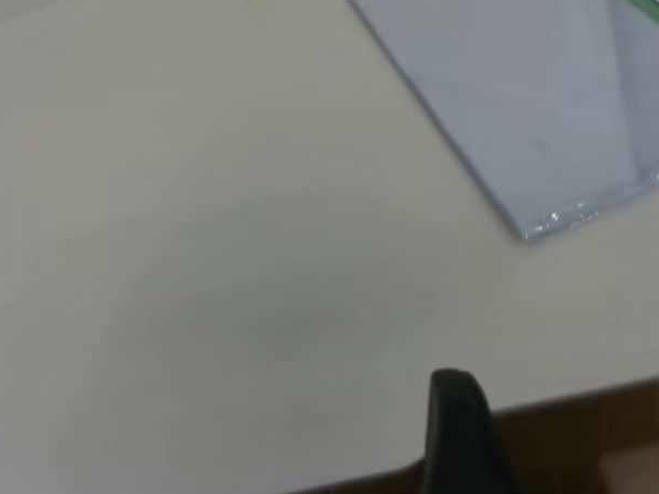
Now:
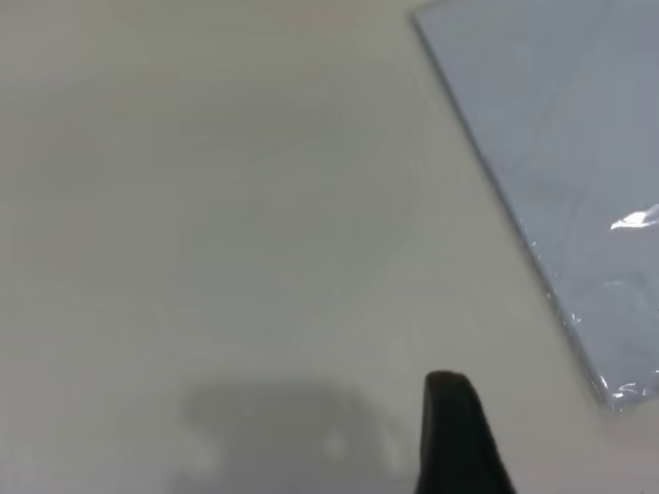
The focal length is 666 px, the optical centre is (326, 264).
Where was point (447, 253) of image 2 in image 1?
[380, 145]
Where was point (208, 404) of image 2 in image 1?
[189, 269]
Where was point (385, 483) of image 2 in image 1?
[341, 317]
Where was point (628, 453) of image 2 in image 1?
[546, 277]
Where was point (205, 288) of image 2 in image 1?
[184, 186]
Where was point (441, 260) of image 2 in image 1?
[375, 150]
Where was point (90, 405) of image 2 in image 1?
[89, 276]
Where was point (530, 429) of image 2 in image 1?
[460, 266]
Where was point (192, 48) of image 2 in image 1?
[170, 26]
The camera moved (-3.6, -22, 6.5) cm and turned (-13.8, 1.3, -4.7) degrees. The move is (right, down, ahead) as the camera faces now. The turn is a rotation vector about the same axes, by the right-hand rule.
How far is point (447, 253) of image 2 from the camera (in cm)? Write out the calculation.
Same point in image 1: (380, 145)
Lens distortion: small
With the camera's turn undone = (380, 145) rotated by (13.8, -1.3, 4.7) degrees = (385, -26)
Parallax in y = -26 − 253 = -279 px
Pixels from centre = -26 − 264 = -290 px
Depth = (focal length × move down − pixels from centre × move ahead) / parallax = (666 × (-22) − (-290) × 6.5) / (-279) = (-14652 − (-1885)) / (-279) = -12767 / (-279) = 45.8 cm
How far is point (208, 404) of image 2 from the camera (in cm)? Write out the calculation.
Same point in image 1: (189, 269)
Lens distortion: small
With the camera's turn undone = (189, 269) rotated by (13.8, -1.3, 4.7) degrees = (176, 93)
Parallax in y = 93 − 404 = -311 px
Pixels from centre = 93 − 264 = -171 px
Depth = (focal length × move down − pixels from centre × move ahead) / parallax = (666 × (-22) − (-171) × 6.5) / (-311) = (-14652 − (-1111.5)) / (-311) = -13540.5 / (-311) = 43.5 cm
